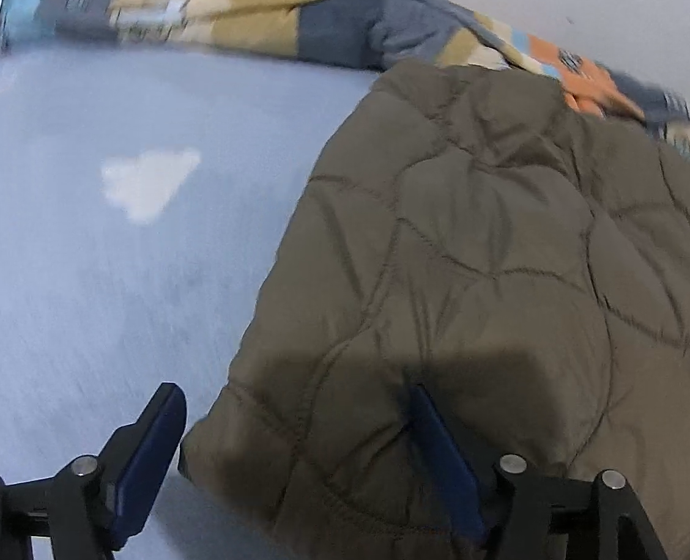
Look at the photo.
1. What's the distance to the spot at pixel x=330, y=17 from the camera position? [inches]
It's about 14.8in away.
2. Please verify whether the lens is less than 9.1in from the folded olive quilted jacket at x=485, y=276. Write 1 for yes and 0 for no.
1
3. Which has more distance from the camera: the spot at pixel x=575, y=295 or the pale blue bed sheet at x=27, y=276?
The pale blue bed sheet at x=27, y=276 is farther.
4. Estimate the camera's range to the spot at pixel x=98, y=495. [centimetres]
Its depth is about 5.6cm.
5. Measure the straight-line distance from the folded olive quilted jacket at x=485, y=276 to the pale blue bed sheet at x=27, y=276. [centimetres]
Roughly 24.0cm in a straight line.
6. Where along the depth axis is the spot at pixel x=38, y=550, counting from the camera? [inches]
Close to 3.4in.
